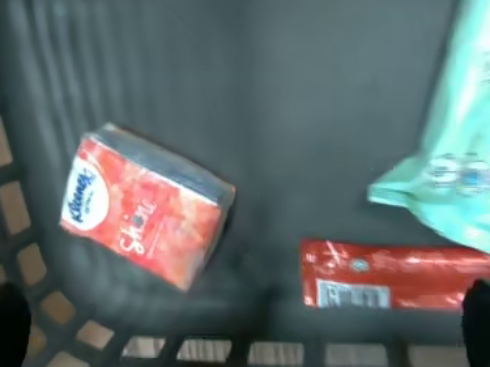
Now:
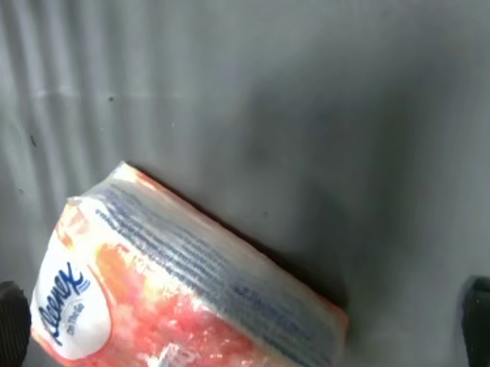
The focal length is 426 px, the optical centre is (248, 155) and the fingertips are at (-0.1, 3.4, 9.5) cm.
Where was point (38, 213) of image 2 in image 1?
[58, 167]
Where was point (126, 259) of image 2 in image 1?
[114, 158]
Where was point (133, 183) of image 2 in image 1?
[114, 131]
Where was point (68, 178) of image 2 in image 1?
[76, 142]
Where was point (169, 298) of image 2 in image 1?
[137, 174]
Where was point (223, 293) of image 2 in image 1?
[164, 170]
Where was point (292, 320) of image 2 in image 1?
[200, 180]
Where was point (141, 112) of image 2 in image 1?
[117, 101]
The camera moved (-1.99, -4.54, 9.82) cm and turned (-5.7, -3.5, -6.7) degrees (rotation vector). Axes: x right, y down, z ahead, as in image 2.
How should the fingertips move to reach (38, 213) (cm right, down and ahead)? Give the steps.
In image 1: (58, 167)
Lens distortion: small
With the camera's turn undone = (58, 167) rotated by (5.7, 3.5, 6.7) degrees = (90, 105)
Parallax in y = 105 − 213 = -108 px
Pixels from centre = 105 − 155 = -50 px
Depth = (focal length × move down − pixels from centre × move ahead) / parallax = (426 × (-4.54) − (-50) × 9.82) / (-108) = (-1934.04 − (-491)) / (-108) = -1443.04 / (-108) = 13.4 cm
Right of the camera = (x − centre x) × depth / focal length = (38 − 248) × 13.4 / 426 = -6.6 cm
Down from the camera = (y − centre y) × depth / focal length = (213 − 155) × 13.4 / 426 = 1.8 cm
Offset = (right, down, depth) − fingertips = (-6.6, 1.8, 13.4) − (-0.1, 3.4, 9.5) = (-6.5, -1.6, 3.9) cm
If I closed now, would that point be between the fingertips? no
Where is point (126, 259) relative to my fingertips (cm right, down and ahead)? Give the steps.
In image 1: (114, 158)
Lens distortion: small
With the camera's turn undone = (114, 158) rotated by (5.7, 3.5, 6.7) degrees = (144, 102)
Parallax in y = 102 − 259 = -157 px
Pixels from centre = 102 − 155 = -53 px
Depth = (focal length × move down − pixels from centre × move ahead) / parallax = (426 × (-4.54) − (-53) × 9.82) / (-157) = (-1934.04 − (-520.46)) / (-157) = -1413.58 / (-157) = 9.0 cm
Right of the camera = (x − centre x) × depth / focal length = (126 − 248) × 9.0 / 426 = -2.6 cm
Down from the camera = (y − centre y) × depth / focal length = (259 − 155) × 9.0 / 426 = 2.2 cm
Offset = (right, down, depth) − fingertips = (-2.6, 2.2, 9.0) − (-0.1, 3.4, 9.5) = (-2.5, -1.2, -0.5) cm
If I closed now, would that point be between the fingertips? maybe
